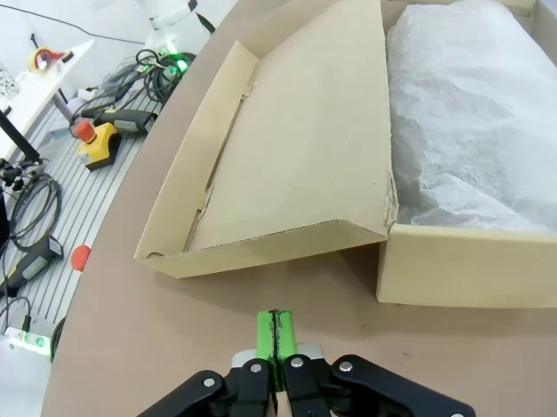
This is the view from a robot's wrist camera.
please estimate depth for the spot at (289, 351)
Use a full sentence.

Relative to the camera, the spot at (289, 351) sits at a depth of 10.0 centimeters.

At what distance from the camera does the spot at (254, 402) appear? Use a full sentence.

Relative to the camera, the spot at (254, 402) sits at a depth of 7.7 centimeters.

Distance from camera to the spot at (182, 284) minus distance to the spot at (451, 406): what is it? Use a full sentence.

The camera's distance to the spot at (182, 284) is greater than its distance to the spot at (451, 406) by 21.1 centimeters.

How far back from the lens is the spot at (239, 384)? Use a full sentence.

The distance between the lens and the spot at (239, 384) is 8.4 centimeters.

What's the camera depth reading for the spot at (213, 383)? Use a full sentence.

The spot at (213, 383) appears at a camera distance of 8.3 centimeters.

